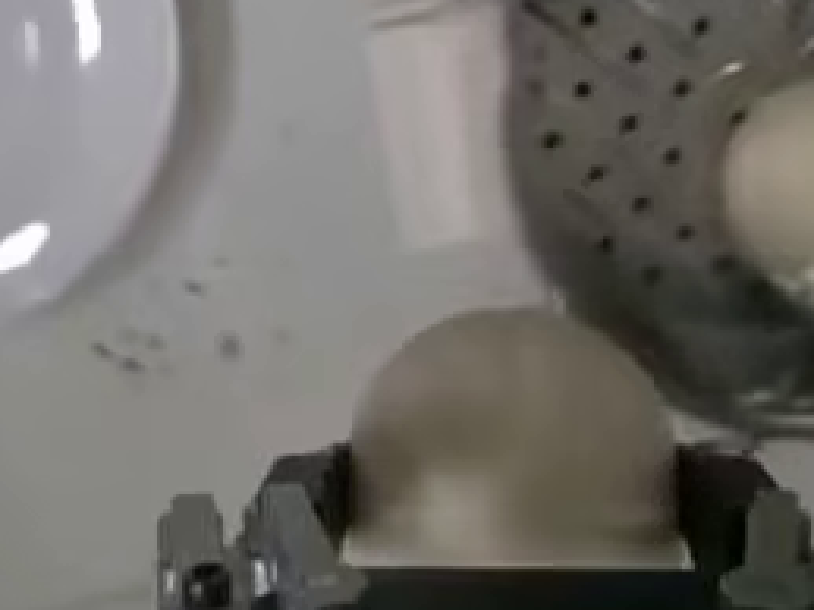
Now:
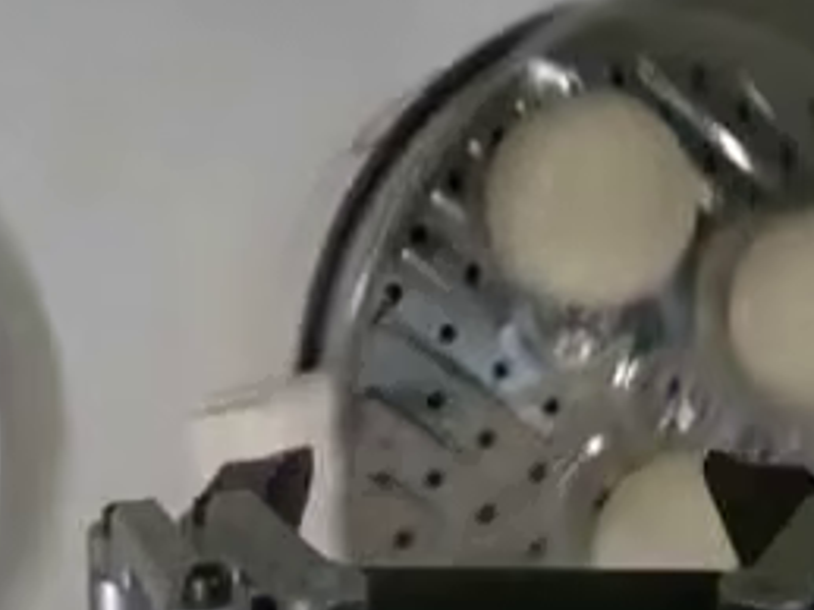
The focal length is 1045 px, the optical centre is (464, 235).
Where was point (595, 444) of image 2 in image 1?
[740, 65]
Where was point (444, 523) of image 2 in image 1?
[590, 129]
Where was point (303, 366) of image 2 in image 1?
out of view
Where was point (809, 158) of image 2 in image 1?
out of view
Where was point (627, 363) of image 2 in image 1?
out of view
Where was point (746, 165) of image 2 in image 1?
out of view
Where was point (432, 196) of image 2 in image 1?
out of view
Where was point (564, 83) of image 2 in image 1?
out of view
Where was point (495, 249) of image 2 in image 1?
out of view
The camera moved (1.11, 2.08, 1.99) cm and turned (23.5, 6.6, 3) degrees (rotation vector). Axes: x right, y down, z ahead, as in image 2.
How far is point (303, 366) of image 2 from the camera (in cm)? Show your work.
Same point in image 1: out of view, so can't triangulate
Depth by eye ≈ 34.8 cm
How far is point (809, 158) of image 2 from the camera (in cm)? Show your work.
Same point in image 1: out of view, so can't triangulate
Depth by eye ≈ 41.4 cm
